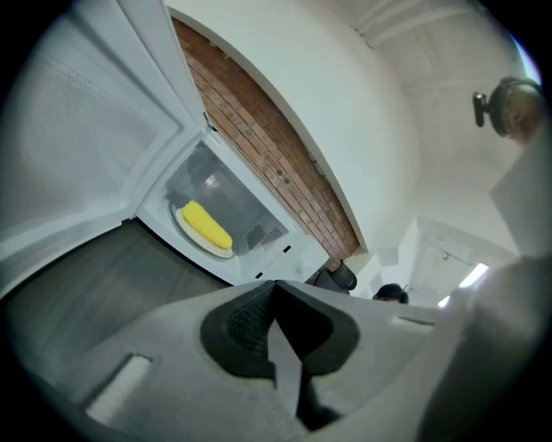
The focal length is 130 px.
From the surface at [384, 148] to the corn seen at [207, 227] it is 1.344 m.
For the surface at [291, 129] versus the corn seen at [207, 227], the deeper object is the surface at [291, 129].
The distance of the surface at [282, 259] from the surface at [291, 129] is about 0.739 m.
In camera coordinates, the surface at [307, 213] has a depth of 0.906 m.
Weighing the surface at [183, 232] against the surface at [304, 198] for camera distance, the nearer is the surface at [183, 232].
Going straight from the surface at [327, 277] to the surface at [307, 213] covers 0.474 m.
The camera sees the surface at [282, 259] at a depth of 0.326 m.
